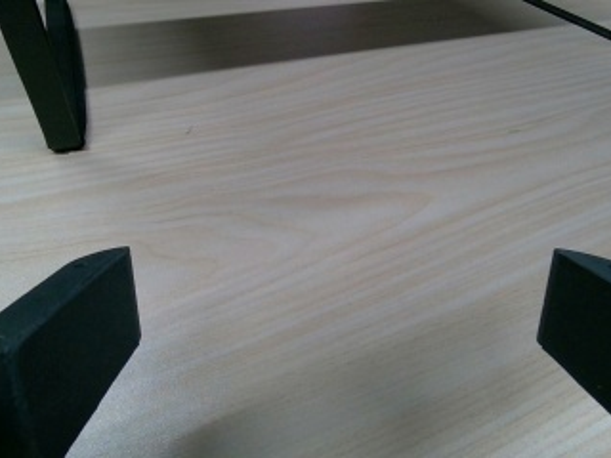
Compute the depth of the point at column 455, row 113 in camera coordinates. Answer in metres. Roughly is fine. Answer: In camera coordinates, the point at column 455, row 113 has a depth of 0.30 m.
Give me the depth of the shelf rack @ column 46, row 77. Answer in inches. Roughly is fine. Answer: The shelf rack @ column 46, row 77 is at a depth of 8 in.
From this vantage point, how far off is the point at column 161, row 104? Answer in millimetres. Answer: The range from the camera to the point at column 161, row 104 is 282 mm.
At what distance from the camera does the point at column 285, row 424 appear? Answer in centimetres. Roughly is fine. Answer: The z-distance from the camera to the point at column 285, row 424 is 15 cm.
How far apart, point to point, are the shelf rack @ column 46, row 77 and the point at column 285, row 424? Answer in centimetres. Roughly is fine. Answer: Straight-line distance, the shelf rack @ column 46, row 77 to the point at column 285, row 424: 21 cm.
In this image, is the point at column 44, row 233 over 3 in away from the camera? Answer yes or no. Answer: yes
